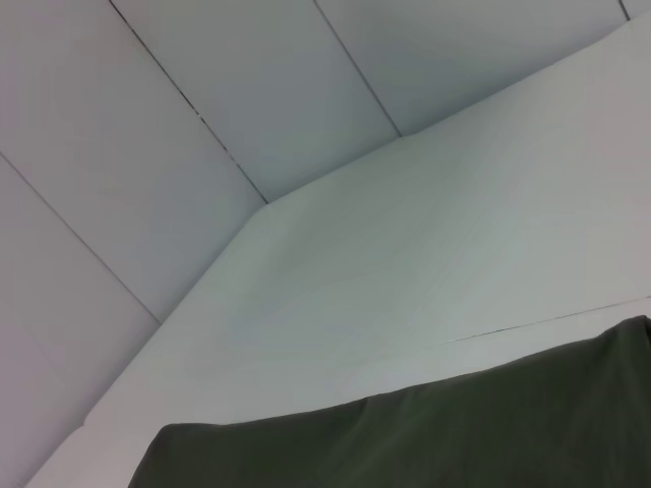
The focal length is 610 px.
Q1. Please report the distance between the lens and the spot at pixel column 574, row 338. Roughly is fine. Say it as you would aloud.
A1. Forty-two centimetres

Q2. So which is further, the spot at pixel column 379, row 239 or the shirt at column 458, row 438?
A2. The spot at pixel column 379, row 239

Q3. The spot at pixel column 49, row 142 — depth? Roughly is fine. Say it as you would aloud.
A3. One hundred three centimetres

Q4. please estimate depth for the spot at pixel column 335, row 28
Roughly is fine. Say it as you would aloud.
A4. One hundred two centimetres

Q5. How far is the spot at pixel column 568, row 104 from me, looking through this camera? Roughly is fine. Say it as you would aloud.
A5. Seventy-six centimetres

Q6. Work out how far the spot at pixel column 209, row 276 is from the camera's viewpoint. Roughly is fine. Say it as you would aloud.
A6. One hundred seventeen centimetres

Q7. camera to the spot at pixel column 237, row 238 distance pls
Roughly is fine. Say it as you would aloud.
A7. One hundred twenty-six centimetres

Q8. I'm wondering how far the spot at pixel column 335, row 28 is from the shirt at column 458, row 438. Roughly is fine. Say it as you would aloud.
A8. Seventy-nine centimetres

